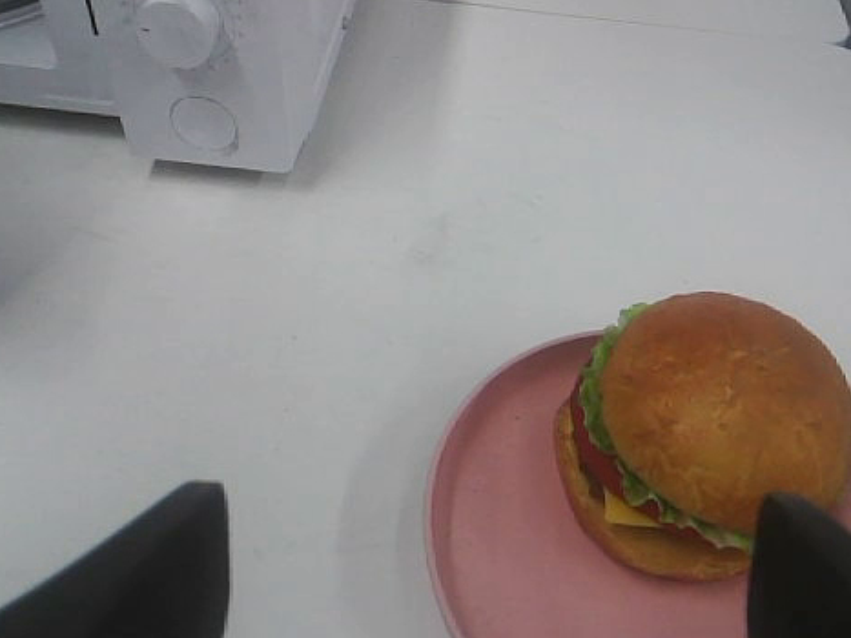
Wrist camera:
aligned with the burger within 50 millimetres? no
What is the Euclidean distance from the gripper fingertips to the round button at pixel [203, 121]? 429 millimetres
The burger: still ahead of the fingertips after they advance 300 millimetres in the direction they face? no
